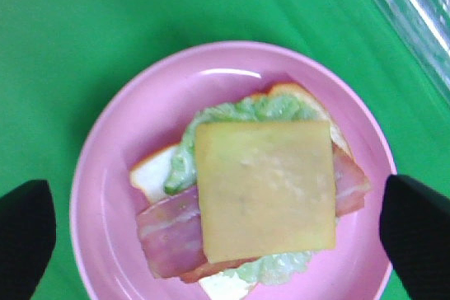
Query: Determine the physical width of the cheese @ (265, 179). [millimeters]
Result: In reality, the cheese @ (265, 179) is 84 mm wide.
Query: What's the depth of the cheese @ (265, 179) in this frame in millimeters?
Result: The cheese @ (265, 179) appears at a camera distance of 245 mm.
